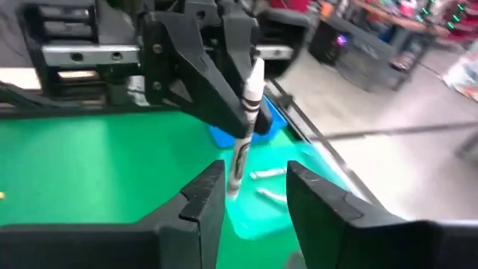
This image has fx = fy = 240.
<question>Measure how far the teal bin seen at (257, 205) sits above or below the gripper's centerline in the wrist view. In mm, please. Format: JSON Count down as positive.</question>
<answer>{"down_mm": 197}</answer>
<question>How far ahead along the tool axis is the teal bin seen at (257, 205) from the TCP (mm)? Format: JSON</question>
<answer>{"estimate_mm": 237}</answer>
